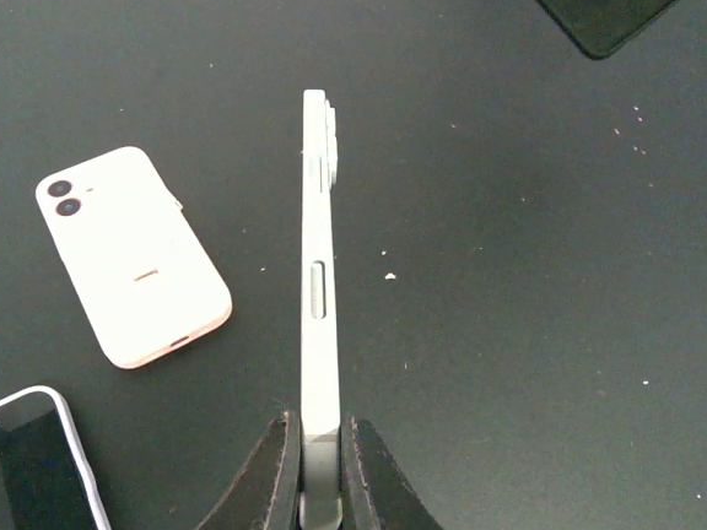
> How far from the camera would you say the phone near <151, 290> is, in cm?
Approximately 28.0 centimeters.
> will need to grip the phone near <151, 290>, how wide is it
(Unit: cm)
Probably around 7.6 centimeters.
